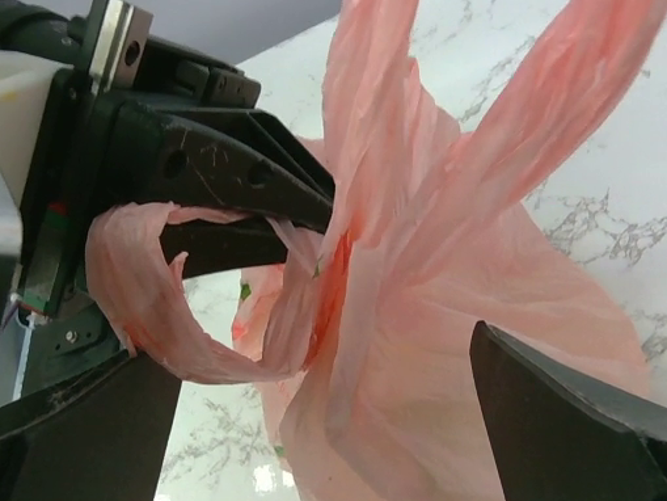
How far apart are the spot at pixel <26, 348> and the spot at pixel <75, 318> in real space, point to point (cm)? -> I'd say 7.6 cm.
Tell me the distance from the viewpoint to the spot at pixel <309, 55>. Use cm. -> Depth: 63.2 cm.
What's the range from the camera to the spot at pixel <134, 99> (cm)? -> I'd say 11.9 cm.
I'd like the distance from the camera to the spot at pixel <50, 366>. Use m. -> I'd say 0.519 m.
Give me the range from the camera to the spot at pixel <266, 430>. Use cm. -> Depth: 38.6 cm.
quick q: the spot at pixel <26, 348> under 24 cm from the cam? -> no
